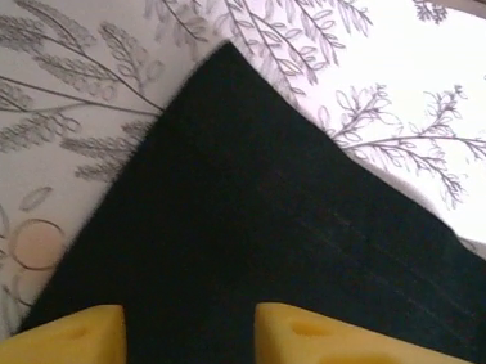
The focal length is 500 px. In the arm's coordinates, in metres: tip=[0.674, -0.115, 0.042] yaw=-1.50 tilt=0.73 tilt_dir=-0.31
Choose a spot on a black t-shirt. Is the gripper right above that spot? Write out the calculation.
Black t-shirt: pixel (280, 220)
Spot straight below the gripper: (174, 318)
Error right in the image ~ 0.025 m
Error up in the image ~ 0.020 m
Image right, in the arm's axes = (cos(yaw), sin(yaw)) = (cos(-1.50), sin(-1.50)) = (0.071, -0.997)
Image up, in the arm's axes = (-sin(yaw), cos(yaw)) = (0.997, 0.071)
Move = error right * image right + error up * image up = 0.025 * (0.071, -0.997) + 0.020 * (0.997, 0.071) = (0.022, -0.024) m
New position = tip + move = (0.674, -0.115) + (0.022, -0.024) = (0.696, -0.139) m
Length of the move = sqrt(0.022**2 + (-0.024)**2) = 0.033 m
Lined up (within 0.02 m)? 0.033 >= 0.02, so no
